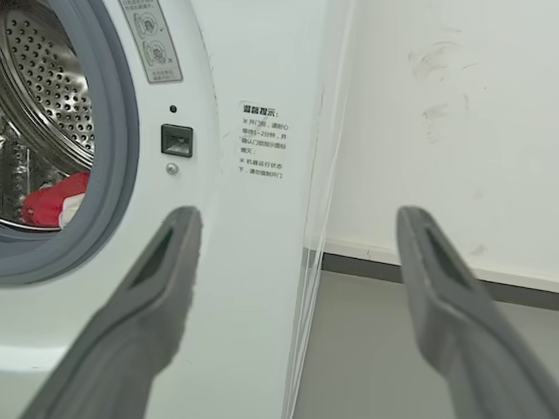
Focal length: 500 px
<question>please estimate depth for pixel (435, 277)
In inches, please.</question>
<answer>About 3.7 inches from the camera.</answer>
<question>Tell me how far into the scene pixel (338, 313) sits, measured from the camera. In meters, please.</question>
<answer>I'd say 0.956 meters.</answer>
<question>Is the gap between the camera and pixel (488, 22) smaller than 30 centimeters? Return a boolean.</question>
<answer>False</answer>
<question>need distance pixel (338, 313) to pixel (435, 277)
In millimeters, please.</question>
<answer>approx 886 millimeters</answer>
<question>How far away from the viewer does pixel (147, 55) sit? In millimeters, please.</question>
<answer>Depth: 332 millimeters.</answer>
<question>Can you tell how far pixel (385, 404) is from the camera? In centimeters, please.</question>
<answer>Roughly 77.7 centimeters from the viewpoint.</answer>
